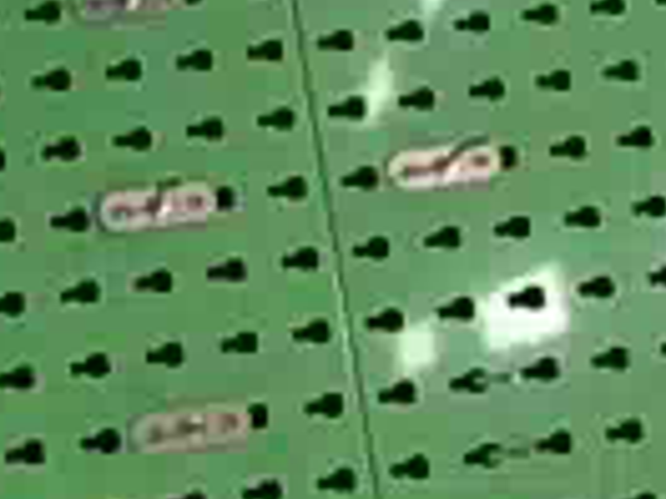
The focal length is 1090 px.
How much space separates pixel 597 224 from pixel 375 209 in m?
0.158

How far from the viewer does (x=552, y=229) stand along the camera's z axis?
2.505ft

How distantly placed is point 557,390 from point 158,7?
0.381 m

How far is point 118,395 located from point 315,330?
0.140 m

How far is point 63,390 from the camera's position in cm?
70.9

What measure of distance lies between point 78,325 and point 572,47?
0.397 meters

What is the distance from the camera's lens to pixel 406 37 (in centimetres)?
79.5

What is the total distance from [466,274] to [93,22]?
31.2 centimetres

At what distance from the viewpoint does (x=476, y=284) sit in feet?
2.464

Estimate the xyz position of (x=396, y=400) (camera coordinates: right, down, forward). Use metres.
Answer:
(0.042, 0.104, 0.751)

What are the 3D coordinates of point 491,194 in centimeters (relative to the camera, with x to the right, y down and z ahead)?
(10.9, -3.8, 76.3)

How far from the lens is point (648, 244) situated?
76.9cm

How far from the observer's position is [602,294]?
0.771 metres

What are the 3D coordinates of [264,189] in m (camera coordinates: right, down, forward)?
(-0.048, -0.041, 0.745)

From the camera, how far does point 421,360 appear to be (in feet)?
2.422

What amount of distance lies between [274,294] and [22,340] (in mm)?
171

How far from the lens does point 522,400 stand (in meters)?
0.743

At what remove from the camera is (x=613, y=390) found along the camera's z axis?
0.751m
